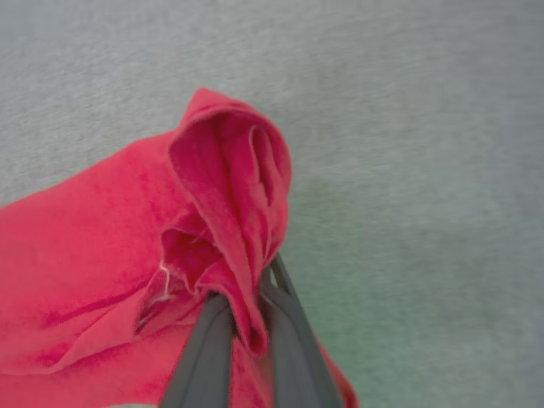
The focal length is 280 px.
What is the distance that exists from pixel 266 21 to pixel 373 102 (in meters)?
0.088

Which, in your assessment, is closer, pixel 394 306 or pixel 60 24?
pixel 394 306

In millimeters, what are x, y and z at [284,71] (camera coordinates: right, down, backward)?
(7, -80, -168)

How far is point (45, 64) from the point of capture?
193 mm

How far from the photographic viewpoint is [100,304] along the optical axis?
14.3cm

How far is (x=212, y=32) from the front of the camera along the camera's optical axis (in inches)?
7.11

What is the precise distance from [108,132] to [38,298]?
0.107 m

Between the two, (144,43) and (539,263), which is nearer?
(539,263)

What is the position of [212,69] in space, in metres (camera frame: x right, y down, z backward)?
(-0.038, -0.086, -0.174)

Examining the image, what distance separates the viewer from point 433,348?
142mm

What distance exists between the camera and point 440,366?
14.1 centimetres

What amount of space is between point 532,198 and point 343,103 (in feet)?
0.342

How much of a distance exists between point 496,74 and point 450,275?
0.110m

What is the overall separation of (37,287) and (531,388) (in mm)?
257

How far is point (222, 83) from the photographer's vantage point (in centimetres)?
17.1

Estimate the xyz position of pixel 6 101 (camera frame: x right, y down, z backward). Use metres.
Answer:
(-0.205, -0.080, -0.190)

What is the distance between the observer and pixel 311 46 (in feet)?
0.560

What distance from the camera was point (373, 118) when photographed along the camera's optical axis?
157mm

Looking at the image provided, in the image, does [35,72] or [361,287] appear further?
[35,72]

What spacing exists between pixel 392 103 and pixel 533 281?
0.364 ft

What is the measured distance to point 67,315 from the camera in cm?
14.2
